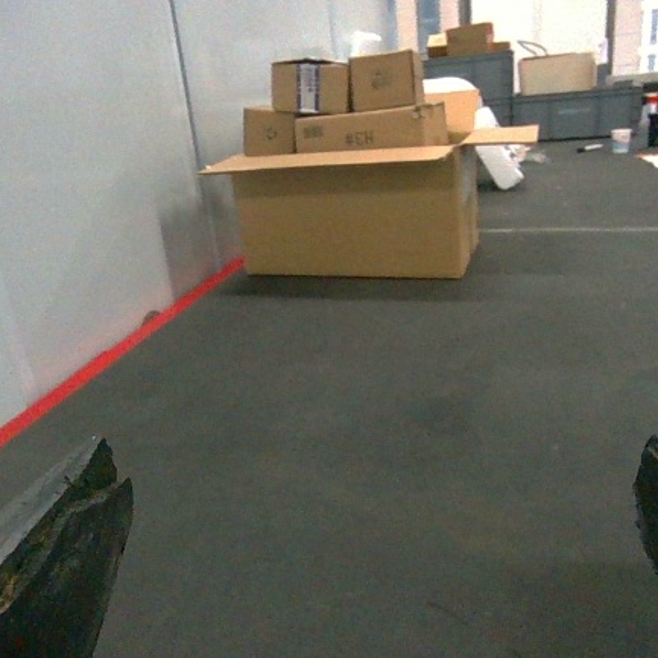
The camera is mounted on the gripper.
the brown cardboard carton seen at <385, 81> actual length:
13.5 cm
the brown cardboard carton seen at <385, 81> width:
9.4 cm
